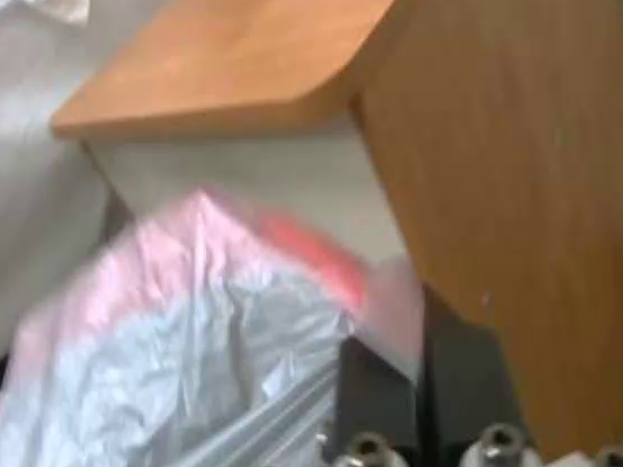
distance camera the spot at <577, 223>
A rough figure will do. 43 centimetres or so.
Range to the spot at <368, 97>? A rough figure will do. Maybe 26 centimetres.
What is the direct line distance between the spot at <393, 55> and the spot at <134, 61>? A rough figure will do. About 31 centimetres, straight-line.
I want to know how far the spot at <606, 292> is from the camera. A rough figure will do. I'd estimate 49 centimetres.
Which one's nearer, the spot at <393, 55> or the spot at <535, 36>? That's the spot at <393, 55>.
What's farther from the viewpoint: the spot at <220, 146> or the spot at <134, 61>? The spot at <134, 61> is deeper.
